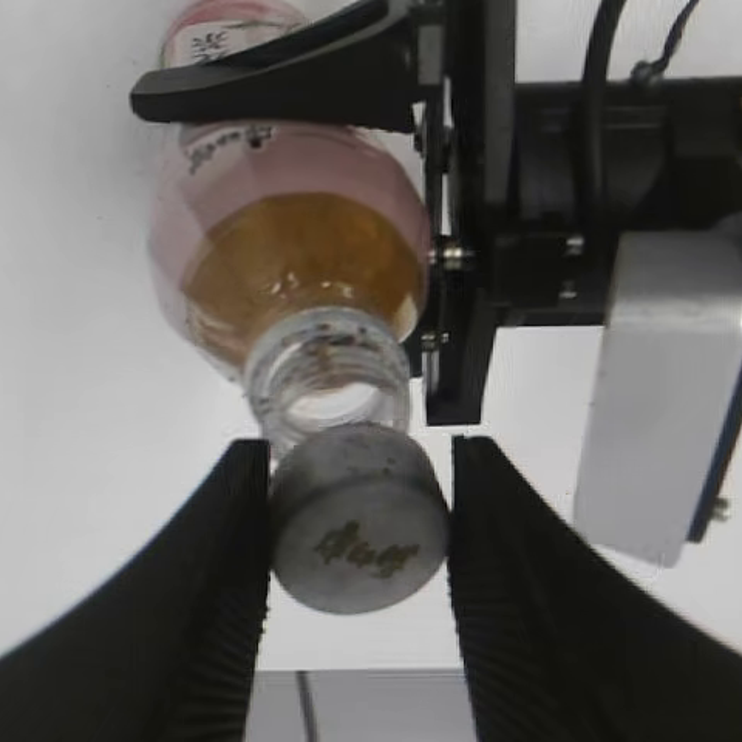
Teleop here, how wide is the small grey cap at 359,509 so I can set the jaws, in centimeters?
2.6cm.
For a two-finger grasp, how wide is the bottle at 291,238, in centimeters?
5.7cm.
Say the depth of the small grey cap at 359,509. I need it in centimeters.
10.8cm.
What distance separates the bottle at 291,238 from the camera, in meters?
0.143m.
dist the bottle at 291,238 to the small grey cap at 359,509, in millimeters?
57mm.
